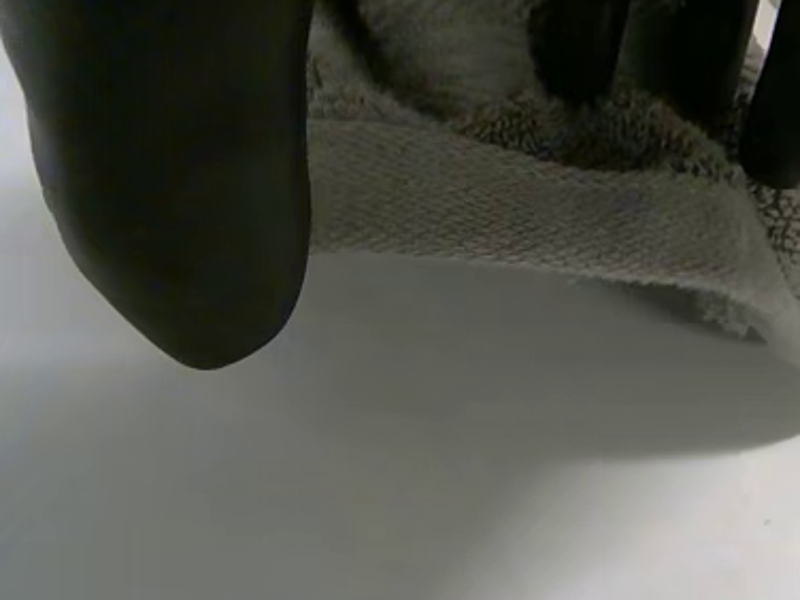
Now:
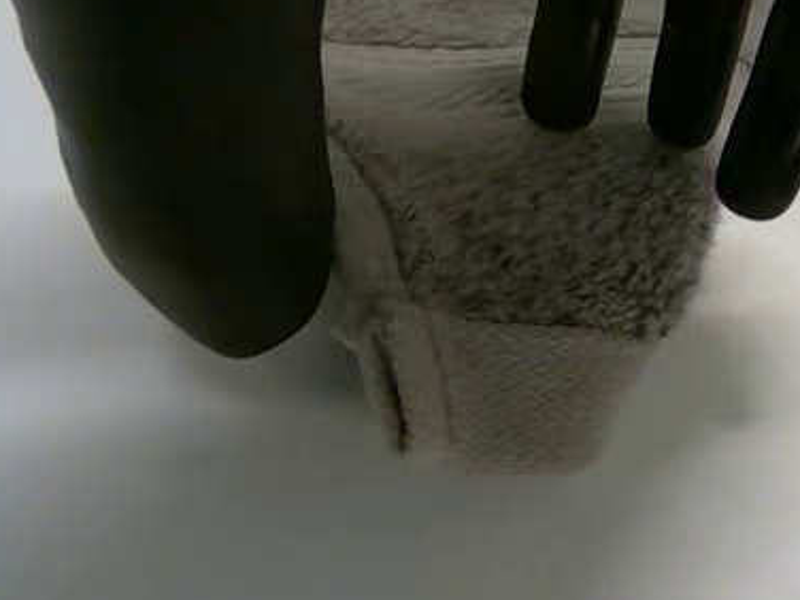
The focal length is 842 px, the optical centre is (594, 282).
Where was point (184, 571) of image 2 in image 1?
out of view
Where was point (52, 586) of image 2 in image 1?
out of view
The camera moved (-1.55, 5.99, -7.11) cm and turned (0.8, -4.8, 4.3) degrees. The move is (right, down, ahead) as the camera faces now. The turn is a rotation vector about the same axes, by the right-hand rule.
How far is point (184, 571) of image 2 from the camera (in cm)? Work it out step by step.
Same point in image 1: out of view, so can't triangulate
Estimated depth ~ 15.9 cm
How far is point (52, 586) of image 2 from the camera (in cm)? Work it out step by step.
Same point in image 1: out of view, so can't triangulate
Estimated depth ~ 14.8 cm
